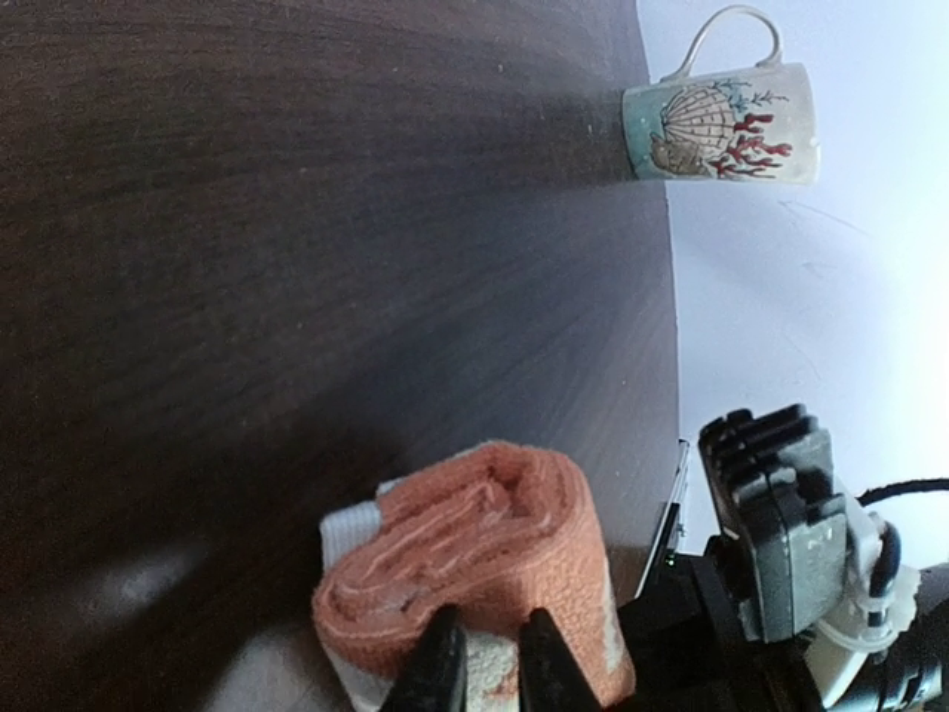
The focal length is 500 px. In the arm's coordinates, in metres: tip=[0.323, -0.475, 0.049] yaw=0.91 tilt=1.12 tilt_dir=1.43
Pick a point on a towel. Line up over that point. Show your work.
Towel: at (493, 533)
Spot straight below the gripper: (492, 629)
Error right in the picture ≈ 0.003 m
Error up in the picture ≈ 0.020 m
Picture right, in the arm's axes = (cos(yaw), sin(yaw)) = (cos(0.91), sin(0.91)) = (0.614, 0.790)
Picture up, in the arm's axes = (-sin(yaw), cos(yaw)) = (-0.790, 0.614)
Move = error right * picture right + error up * picture up = 0.003 * (0.614, 0.790) + 0.020 * (-0.790, 0.614) = (-0.014, 0.015) m
New position = tip + move = (0.323, -0.475) + (-0.014, 0.015) = (0.309, -0.460) m
Length of the move = sqrt((-0.014)^2 + 0.015^2) = 0.021 m
Lined up before the move (within 0.02 m)? 0.021 >= 0.02, so no
